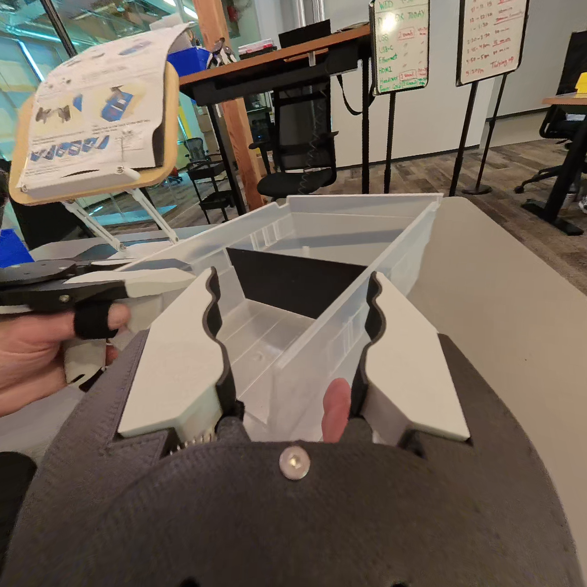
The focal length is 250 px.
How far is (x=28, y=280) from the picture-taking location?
17.8 centimetres

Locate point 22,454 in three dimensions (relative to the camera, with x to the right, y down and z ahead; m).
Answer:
(-0.236, 0.140, 0.214)

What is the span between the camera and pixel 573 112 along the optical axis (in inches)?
59.62

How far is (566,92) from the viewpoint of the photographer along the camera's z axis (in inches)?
72.06

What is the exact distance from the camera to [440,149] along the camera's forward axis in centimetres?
381.9

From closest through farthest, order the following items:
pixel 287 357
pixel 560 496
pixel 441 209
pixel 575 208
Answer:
pixel 287 357 < pixel 560 496 < pixel 441 209 < pixel 575 208

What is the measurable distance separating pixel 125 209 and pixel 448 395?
5.887 metres

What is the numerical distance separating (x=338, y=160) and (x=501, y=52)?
10.978ft

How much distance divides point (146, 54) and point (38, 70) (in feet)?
23.420

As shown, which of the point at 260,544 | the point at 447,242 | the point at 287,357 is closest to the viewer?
the point at 260,544

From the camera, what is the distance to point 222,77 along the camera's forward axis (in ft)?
4.481

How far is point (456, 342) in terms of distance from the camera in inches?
9.26

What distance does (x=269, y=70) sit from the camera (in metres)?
1.365

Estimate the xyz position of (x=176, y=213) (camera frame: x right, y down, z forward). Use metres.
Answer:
(-1.813, -1.241, 3.808)

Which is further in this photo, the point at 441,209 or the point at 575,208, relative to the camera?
the point at 575,208

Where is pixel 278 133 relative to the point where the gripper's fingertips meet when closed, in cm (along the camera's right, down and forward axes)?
(-12.4, -126.1, 181.4)

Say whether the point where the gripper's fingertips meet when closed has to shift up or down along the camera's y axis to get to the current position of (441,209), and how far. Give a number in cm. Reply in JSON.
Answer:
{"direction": "up", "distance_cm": 15.1}

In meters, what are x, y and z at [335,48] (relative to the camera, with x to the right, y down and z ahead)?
(0.209, -1.208, 1.214)

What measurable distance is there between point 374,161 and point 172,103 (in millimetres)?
4394

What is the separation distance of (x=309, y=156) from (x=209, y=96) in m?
0.808

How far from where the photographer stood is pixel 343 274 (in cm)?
21.2

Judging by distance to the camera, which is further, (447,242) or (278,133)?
(278,133)

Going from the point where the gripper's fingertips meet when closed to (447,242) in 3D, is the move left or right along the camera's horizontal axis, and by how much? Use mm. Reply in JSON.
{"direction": "right", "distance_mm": 239}

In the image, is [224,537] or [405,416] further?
[405,416]

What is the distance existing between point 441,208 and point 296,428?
1.687 feet

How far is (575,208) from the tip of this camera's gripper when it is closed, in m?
2.805

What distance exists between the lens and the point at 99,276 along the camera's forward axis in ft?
0.656
